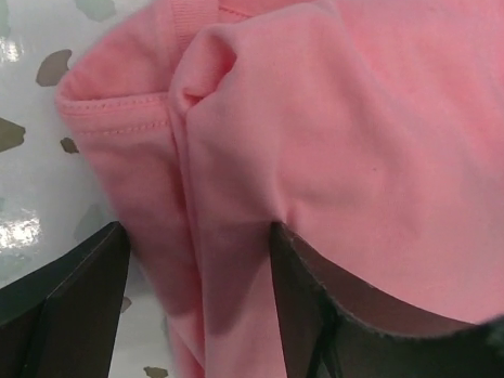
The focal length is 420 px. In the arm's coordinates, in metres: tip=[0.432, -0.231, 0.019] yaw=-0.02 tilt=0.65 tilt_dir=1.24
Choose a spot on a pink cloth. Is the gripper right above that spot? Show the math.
Pink cloth: pixel (382, 124)
Spot straight below the gripper: (198, 230)
Offset right in the image: about 0.064 m
Offset up in the image: about 0.037 m
Image right, in the arm's axes = (cos(yaw), sin(yaw)) = (cos(-0.02), sin(-0.02)) = (1.000, -0.020)
Image up, in the arm's axes = (-sin(yaw), cos(yaw)) = (0.020, 1.000)
Move = offset right * image right + offset up * image up = 0.064 * (1.000, -0.020) + 0.037 * (0.020, 1.000) = (0.065, 0.036) m
New position = tip + move = (0.432, -0.231) + (0.065, 0.036) = (0.497, -0.195) m
Distance to move = sqrt(0.065^2 + 0.036^2) = 0.074 m
Lined up (within 0.02 m)? 0.074 >= 0.02, so no
